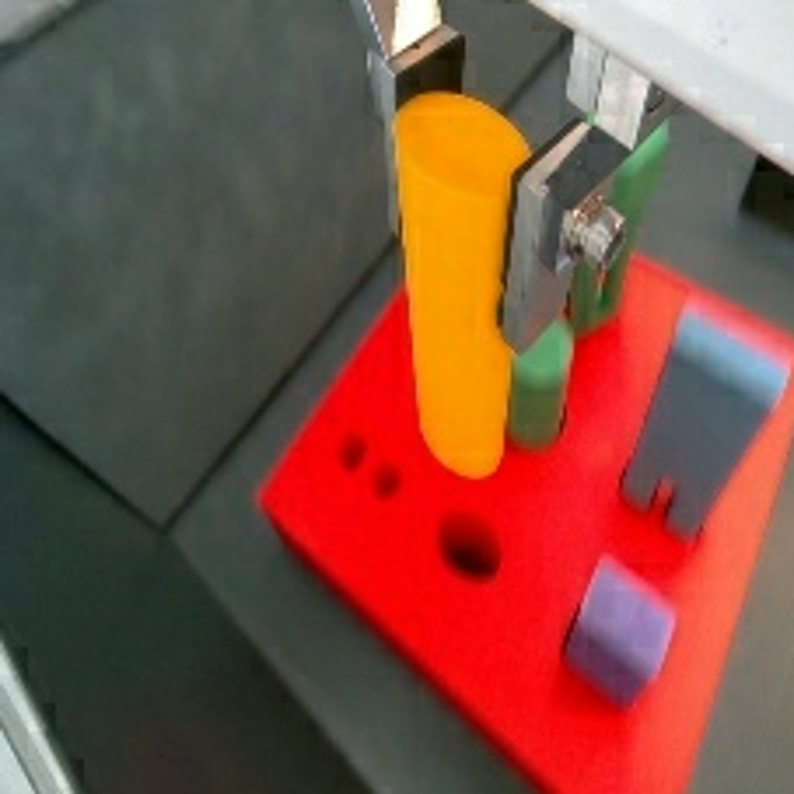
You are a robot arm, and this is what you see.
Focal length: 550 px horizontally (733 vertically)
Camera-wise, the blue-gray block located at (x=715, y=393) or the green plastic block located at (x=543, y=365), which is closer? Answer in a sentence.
Of the green plastic block located at (x=543, y=365) and the blue-gray block located at (x=715, y=393), the one nearer the lens is the blue-gray block.

